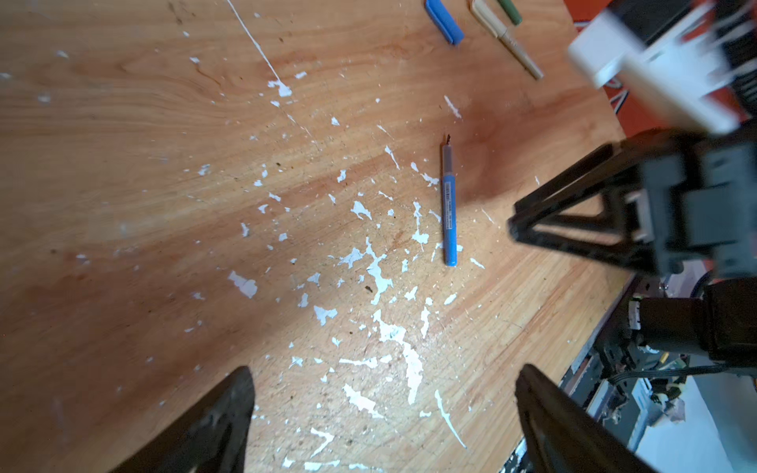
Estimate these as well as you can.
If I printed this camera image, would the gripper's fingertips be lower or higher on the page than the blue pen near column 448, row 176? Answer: lower
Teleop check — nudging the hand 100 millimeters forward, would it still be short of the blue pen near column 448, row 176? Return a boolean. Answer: true
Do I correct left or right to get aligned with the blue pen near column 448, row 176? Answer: right
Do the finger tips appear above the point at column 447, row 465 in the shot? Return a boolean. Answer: true
